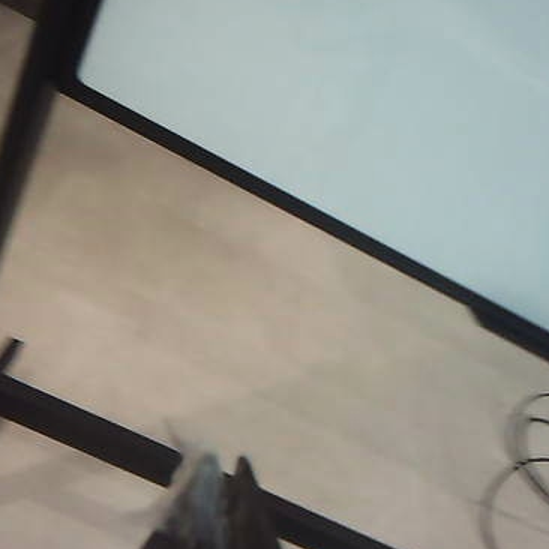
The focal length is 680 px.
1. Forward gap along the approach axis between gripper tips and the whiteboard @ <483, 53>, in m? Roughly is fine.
0.42 meters
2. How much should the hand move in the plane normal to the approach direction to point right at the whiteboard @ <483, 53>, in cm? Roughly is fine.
right by 14 centimeters, down by 6 centimeters
